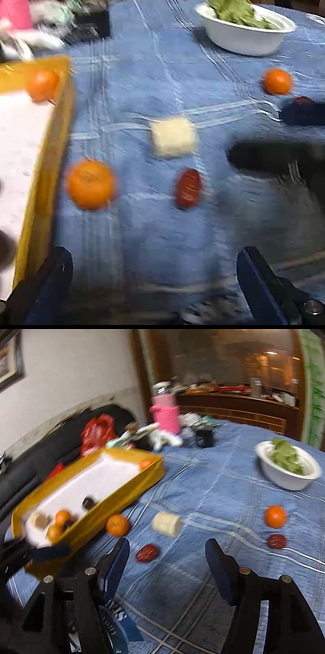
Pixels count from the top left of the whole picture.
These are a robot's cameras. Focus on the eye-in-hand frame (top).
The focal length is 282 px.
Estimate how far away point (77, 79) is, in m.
0.305
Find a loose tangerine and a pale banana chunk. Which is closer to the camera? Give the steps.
Loose tangerine: at (91, 183), depth ≈ 17.1 cm
Pale banana chunk: at (173, 136), depth ≈ 20.4 cm
Comparison: 17.1 < 20.4
Closer: loose tangerine
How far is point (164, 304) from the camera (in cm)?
13.9
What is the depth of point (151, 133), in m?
0.212
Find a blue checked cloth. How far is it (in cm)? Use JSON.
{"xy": [213, 59], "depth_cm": 34.4}
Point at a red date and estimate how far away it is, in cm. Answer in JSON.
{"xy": [188, 187], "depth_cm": 18.1}
